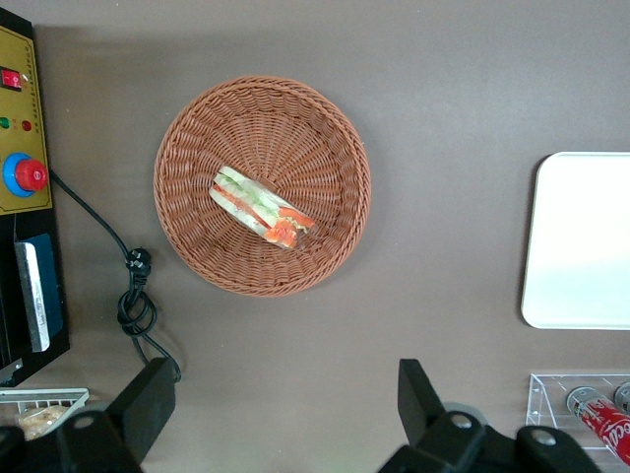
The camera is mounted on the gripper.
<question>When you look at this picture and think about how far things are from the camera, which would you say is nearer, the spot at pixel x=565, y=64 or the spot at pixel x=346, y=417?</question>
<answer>The spot at pixel x=565, y=64.</answer>
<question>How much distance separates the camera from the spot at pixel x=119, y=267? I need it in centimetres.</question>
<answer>Approximately 59.4 centimetres.</answer>
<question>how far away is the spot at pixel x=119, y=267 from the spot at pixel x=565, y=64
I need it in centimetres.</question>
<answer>Approximately 71.1 centimetres.</answer>
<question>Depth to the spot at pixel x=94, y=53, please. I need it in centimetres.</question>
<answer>Approximately 53.4 centimetres.</answer>
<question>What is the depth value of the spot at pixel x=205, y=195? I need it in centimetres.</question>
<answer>Approximately 55.7 centimetres.</answer>
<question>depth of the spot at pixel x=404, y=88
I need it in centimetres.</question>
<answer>Approximately 53.1 centimetres.</answer>
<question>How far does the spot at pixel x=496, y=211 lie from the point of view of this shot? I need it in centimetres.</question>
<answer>Approximately 56.0 centimetres.</answer>
